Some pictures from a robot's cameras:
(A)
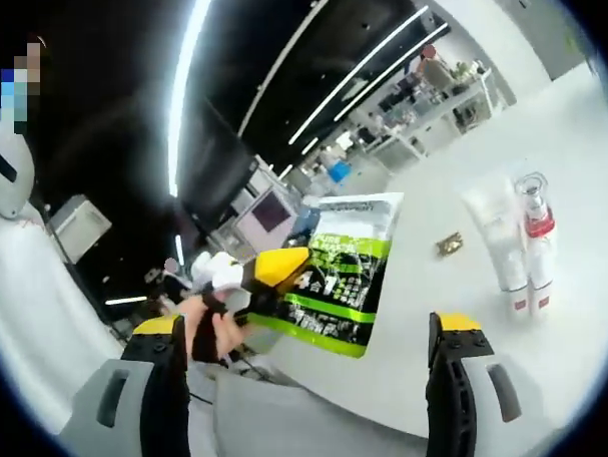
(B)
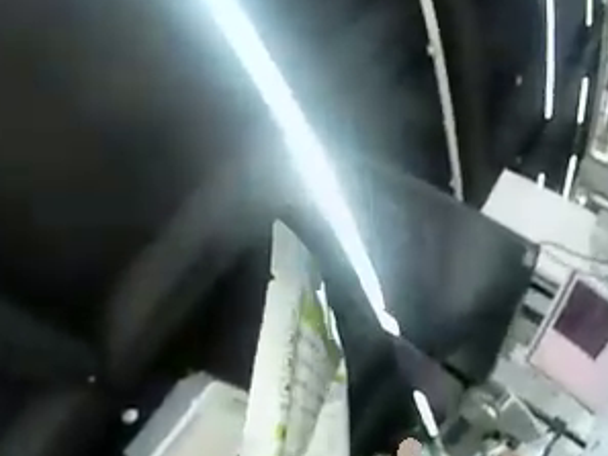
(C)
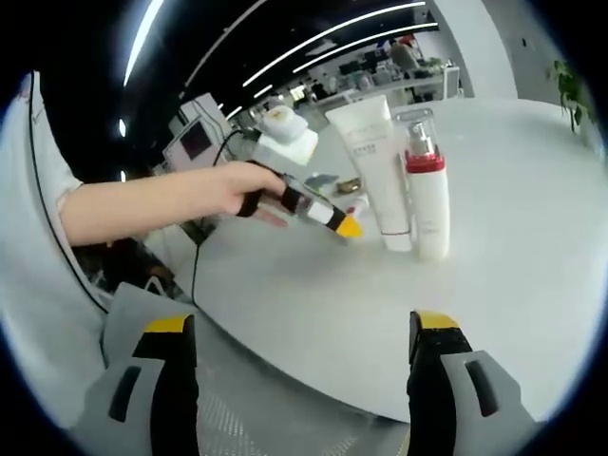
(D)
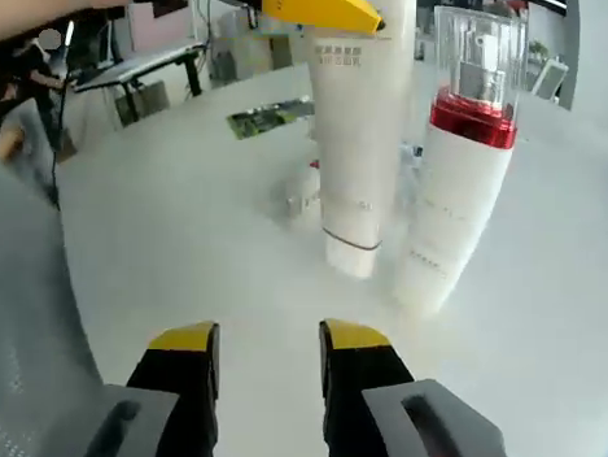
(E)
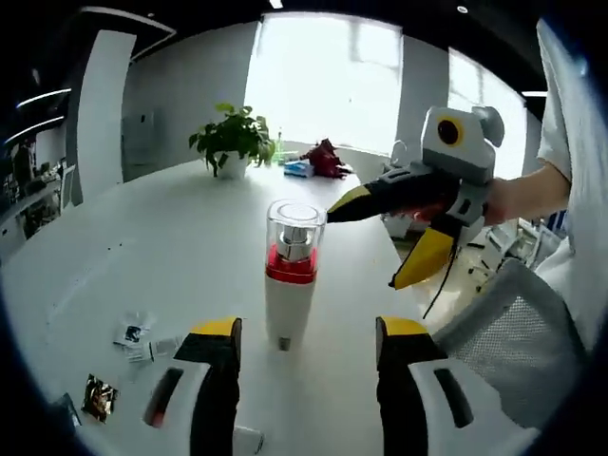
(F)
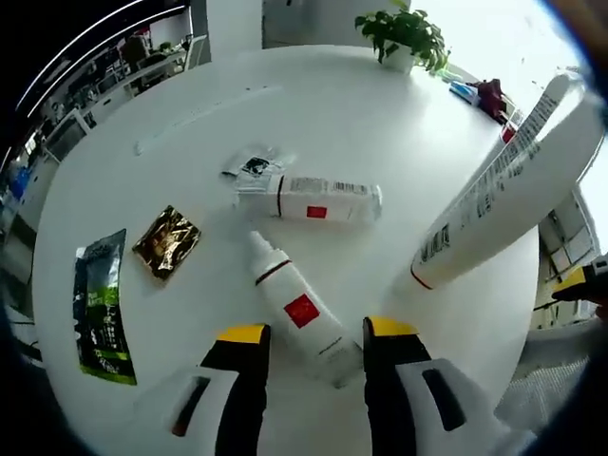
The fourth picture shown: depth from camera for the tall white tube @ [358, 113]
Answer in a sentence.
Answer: I'd estimate 0.118 m.
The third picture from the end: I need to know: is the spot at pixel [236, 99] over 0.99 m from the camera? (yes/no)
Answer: No
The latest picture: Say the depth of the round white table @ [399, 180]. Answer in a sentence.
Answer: The camera is 0.203 m from the round white table @ [399, 180].
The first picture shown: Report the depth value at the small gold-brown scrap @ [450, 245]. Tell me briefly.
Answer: Depth: 0.378 m.
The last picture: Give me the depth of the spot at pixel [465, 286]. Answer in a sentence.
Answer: Its depth is about 0.142 m.
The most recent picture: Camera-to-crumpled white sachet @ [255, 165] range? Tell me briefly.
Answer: 0.198 m, roughly.
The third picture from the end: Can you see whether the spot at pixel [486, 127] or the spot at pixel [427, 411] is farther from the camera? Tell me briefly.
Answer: The spot at pixel [486, 127], I'd say.
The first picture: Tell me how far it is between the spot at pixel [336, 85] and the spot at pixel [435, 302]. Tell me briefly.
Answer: About 4.749 m apart.
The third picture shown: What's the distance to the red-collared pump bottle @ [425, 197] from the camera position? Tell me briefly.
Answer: Somewhere near 0.156 m.
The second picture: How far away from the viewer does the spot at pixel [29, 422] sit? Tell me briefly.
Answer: Close to 2.169 m.
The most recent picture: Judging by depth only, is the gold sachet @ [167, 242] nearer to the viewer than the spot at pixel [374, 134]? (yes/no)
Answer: Yes
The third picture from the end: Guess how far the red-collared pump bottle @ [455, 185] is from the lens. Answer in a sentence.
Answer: Its depth is about 0.098 m.
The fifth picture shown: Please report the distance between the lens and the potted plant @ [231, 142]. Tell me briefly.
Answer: Estimated at 0.721 m.
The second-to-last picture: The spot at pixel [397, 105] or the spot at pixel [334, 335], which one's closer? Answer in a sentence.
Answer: It's the spot at pixel [334, 335].
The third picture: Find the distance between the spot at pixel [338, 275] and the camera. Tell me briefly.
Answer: 0.266 m.
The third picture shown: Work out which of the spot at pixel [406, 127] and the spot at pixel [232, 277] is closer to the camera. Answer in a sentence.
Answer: The spot at pixel [406, 127] is the nearer one.
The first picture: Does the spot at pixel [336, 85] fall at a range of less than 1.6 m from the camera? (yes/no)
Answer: No
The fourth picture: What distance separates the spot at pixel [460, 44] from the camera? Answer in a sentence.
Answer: It's 0.074 m away.
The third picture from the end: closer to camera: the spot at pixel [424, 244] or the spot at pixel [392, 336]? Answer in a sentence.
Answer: The spot at pixel [424, 244] is closer to the camera.
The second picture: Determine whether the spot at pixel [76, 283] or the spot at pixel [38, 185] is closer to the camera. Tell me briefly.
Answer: Going with the spot at pixel [38, 185].
